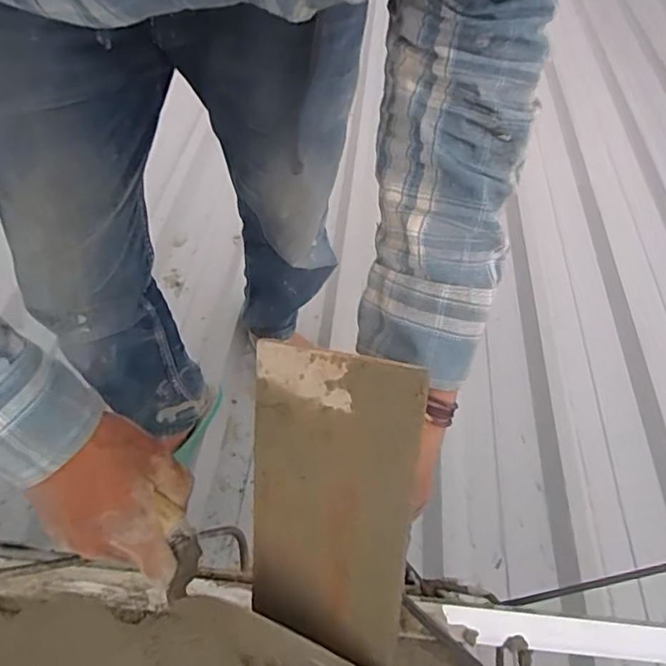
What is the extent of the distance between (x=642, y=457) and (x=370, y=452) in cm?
94.3

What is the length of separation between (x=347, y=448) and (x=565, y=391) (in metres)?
0.908

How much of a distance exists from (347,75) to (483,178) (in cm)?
27.7

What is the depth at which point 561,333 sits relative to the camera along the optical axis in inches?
46.90

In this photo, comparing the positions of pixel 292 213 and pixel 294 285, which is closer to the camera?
pixel 292 213

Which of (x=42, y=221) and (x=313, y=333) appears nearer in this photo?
(x=42, y=221)

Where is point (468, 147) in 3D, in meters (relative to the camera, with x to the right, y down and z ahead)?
(0.073, -0.099, 0.287)

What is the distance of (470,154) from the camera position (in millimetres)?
288

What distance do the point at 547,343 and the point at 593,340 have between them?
0.410 ft

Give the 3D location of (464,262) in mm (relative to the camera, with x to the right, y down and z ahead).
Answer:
(74, -39, 304)

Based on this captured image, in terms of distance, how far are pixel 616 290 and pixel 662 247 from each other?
0.815 feet

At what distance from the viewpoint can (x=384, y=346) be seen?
1.067ft

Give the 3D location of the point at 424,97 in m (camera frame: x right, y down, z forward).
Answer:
(0.050, -0.128, 0.291)

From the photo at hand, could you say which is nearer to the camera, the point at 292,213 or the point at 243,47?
the point at 243,47

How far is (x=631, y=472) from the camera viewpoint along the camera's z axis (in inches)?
39.85

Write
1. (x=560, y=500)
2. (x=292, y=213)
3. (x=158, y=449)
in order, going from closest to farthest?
(x=158, y=449), (x=292, y=213), (x=560, y=500)

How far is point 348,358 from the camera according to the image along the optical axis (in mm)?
288

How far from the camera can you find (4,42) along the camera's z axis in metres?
0.412

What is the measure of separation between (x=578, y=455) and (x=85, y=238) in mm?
904

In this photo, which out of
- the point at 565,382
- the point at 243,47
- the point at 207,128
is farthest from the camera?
the point at 207,128

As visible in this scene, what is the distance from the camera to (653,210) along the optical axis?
1462 mm

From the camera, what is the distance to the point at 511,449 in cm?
102.7

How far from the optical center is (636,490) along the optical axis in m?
0.992
